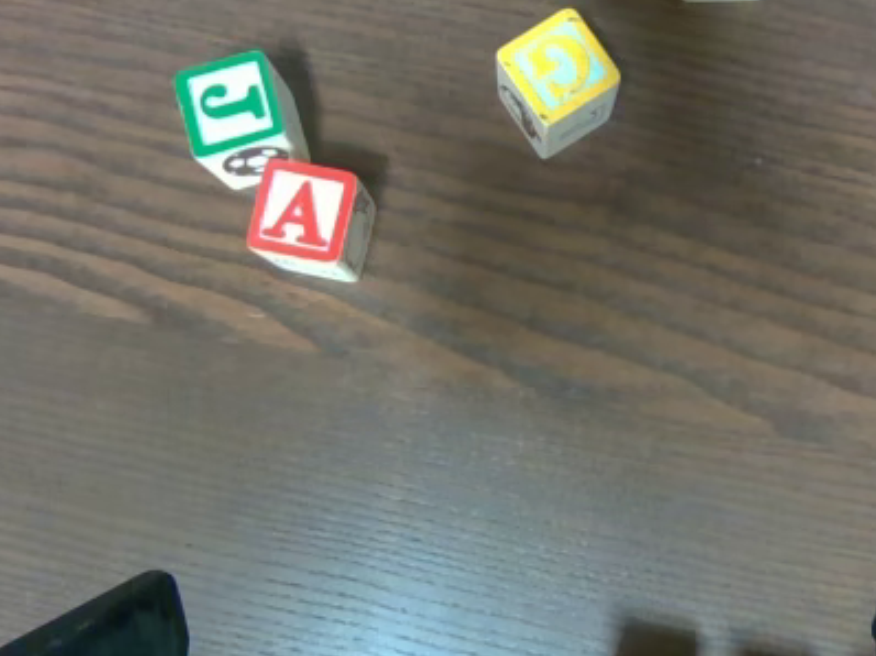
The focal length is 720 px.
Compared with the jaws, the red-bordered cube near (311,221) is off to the left.
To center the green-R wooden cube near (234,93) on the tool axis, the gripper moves 9 cm left and 5 cm up.
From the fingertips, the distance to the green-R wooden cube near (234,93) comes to 20 cm.
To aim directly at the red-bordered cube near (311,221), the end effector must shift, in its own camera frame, up.
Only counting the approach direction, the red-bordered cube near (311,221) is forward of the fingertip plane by 15 cm.
